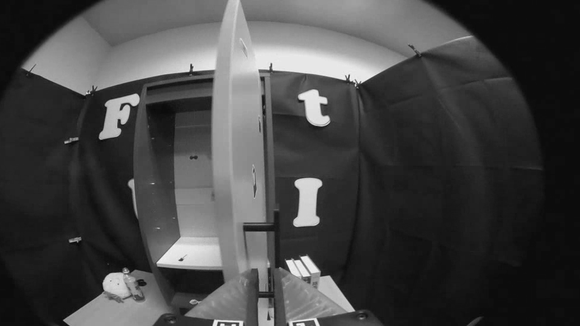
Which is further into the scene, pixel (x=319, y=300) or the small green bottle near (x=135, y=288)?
small green bottle near (x=135, y=288)
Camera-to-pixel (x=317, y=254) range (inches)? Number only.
38.3
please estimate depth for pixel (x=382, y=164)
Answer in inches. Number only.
37.7
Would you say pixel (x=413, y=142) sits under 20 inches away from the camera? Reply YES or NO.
NO
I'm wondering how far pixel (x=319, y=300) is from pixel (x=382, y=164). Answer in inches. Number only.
39.5
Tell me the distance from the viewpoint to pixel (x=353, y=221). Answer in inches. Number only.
41.3
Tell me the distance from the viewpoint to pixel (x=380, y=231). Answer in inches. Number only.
35.2
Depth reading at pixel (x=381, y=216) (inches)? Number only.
36.1
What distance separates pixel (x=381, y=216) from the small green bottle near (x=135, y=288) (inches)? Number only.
48.0
